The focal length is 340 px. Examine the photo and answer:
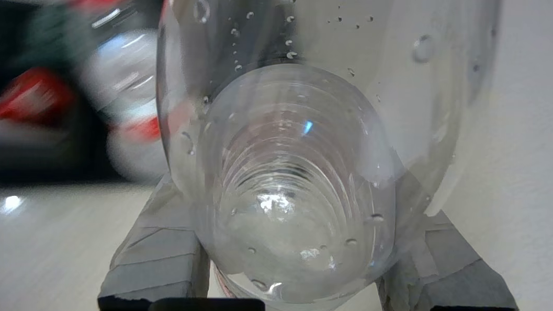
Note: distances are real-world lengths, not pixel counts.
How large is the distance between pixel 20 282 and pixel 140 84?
0.209 metres

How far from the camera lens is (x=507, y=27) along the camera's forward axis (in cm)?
47.3

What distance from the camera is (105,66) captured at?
20.7 cm

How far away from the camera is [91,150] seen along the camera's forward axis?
322 millimetres

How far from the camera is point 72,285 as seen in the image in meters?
0.280

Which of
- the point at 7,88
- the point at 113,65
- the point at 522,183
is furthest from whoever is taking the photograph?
the point at 522,183

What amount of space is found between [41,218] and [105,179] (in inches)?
2.59

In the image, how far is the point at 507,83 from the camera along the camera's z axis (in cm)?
43.1

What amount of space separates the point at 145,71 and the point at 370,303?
10.09 inches

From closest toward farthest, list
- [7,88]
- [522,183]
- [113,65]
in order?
[113,65] → [7,88] → [522,183]

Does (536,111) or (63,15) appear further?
(536,111)

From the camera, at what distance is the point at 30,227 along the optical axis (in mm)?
292

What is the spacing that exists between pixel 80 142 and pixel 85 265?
111 mm

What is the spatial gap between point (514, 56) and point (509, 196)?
20.1cm

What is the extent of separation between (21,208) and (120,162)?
9.7 cm

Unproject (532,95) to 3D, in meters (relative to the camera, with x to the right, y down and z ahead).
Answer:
(0.311, -0.073, 0.427)

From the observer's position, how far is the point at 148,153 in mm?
317

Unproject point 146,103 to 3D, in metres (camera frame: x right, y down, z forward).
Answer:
(-0.095, -0.037, 0.239)

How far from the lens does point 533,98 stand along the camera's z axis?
1.395ft

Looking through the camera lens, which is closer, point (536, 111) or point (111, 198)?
point (111, 198)

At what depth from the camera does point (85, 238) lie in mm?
296

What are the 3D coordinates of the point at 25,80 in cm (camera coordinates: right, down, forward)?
(-22.5, -6.8, 28.7)

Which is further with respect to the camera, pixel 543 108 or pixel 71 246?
pixel 543 108
